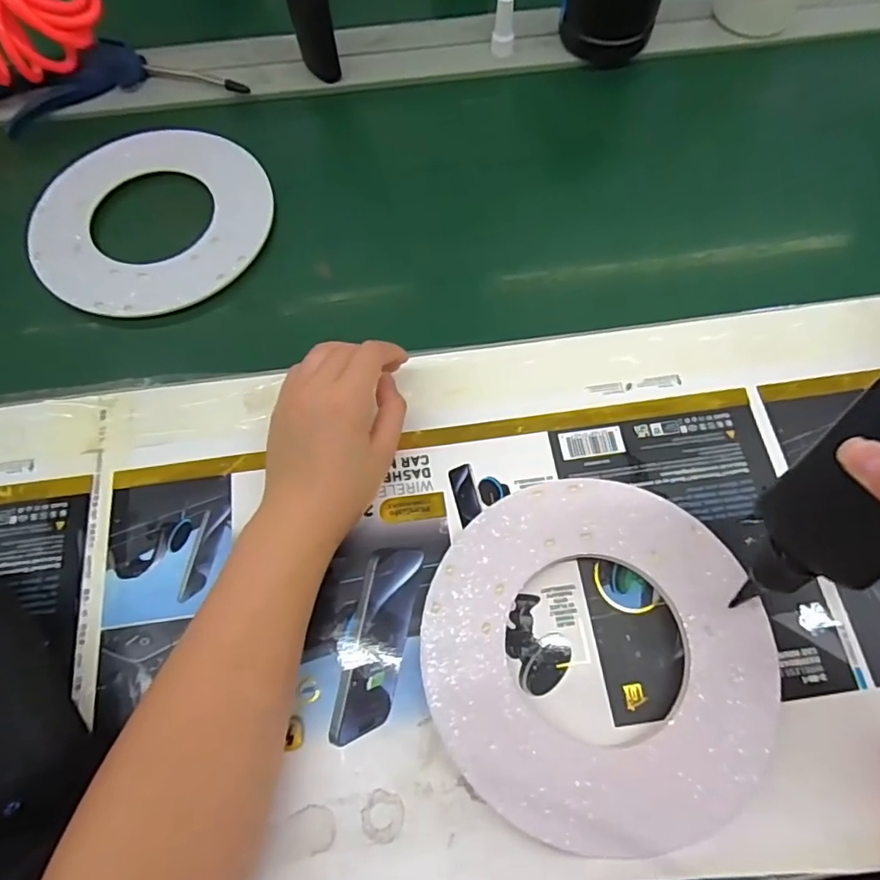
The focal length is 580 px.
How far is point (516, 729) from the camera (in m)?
0.322
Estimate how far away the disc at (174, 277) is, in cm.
47.2
